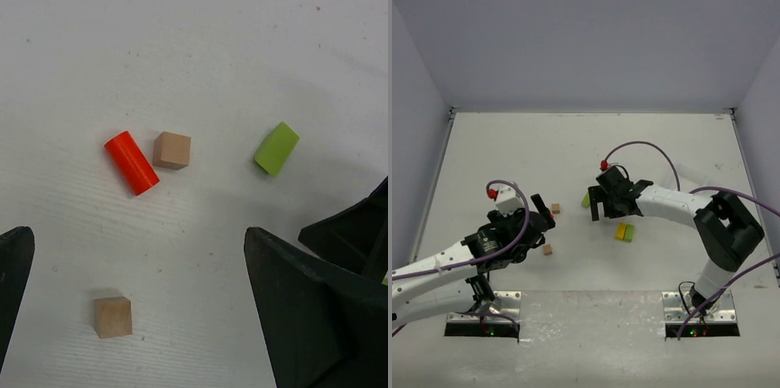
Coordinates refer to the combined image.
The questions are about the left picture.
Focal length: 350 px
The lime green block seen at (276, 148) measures 3 cm across.
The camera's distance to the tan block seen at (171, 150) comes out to 29 cm.
